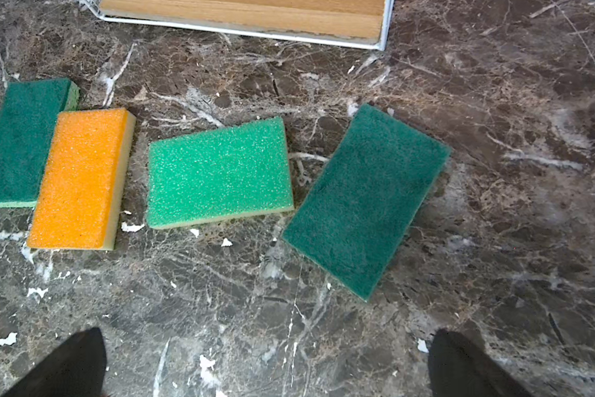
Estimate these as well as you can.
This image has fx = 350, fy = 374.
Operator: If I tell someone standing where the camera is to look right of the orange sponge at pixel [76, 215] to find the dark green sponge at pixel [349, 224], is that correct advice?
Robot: yes
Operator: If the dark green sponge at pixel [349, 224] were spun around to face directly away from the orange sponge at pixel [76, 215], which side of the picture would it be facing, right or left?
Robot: right
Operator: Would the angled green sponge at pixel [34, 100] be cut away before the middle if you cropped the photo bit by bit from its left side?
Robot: yes
